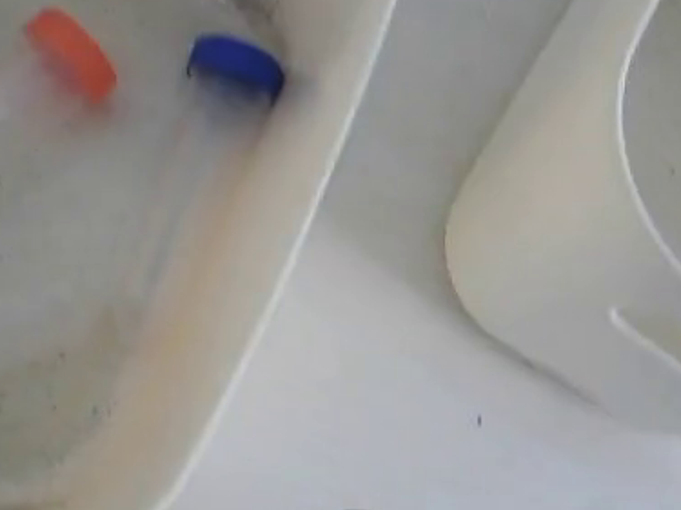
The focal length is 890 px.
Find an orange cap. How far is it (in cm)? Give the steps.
Pixel: (55, 33)
Edges: (37, 15), (110, 91)
Size in the image = sqrt((110 - 37)**2 + (91 - 15)**2) = 105 px
Actual size ~ 3.7 cm
Depth = focal length * actual size / size in the image = 890 * 3.7 / 105 = 31.4 cm
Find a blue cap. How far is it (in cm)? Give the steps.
Pixel: (224, 57)
Edges: (193, 49), (284, 80)
Size in the image = sqrt((284 - 193)**2 + (80 - 49)**2) = 96 px
Actual size ~ 3.5 cm
Depth = focal length * actual size / size in the image = 890 * 3.5 / 96 = 32.4 cm
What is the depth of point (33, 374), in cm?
30.8
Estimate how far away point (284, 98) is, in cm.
32.9
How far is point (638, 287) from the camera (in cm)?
23.5
